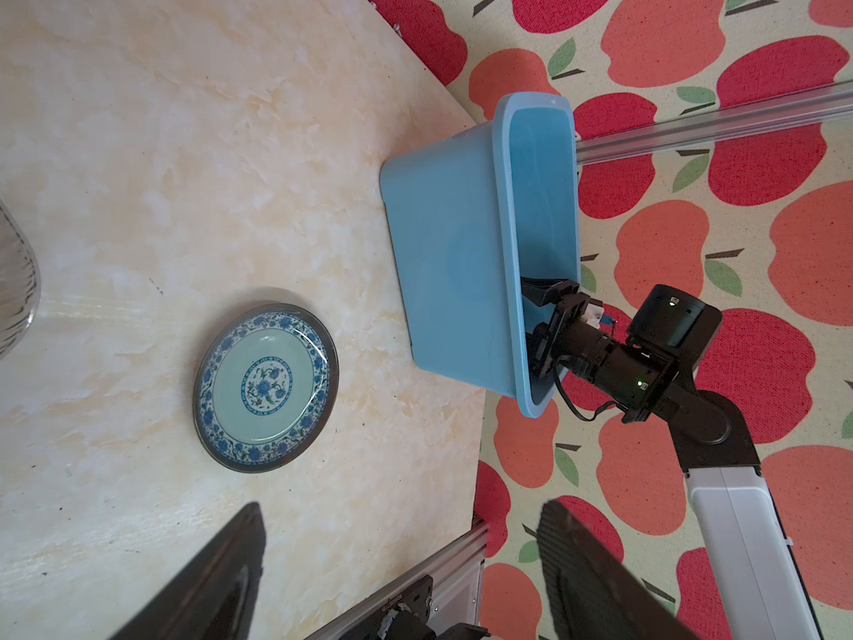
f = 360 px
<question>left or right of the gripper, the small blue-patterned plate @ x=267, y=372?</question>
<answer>Confirmed: left.</answer>
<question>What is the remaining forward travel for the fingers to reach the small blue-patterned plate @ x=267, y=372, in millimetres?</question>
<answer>233mm ahead.</answer>
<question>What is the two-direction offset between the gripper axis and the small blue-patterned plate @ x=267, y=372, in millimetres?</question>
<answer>Move 131mm to the left and 119mm down.</answer>
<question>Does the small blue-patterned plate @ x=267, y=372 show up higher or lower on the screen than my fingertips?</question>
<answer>The small blue-patterned plate @ x=267, y=372 is higher in the camera image.</answer>
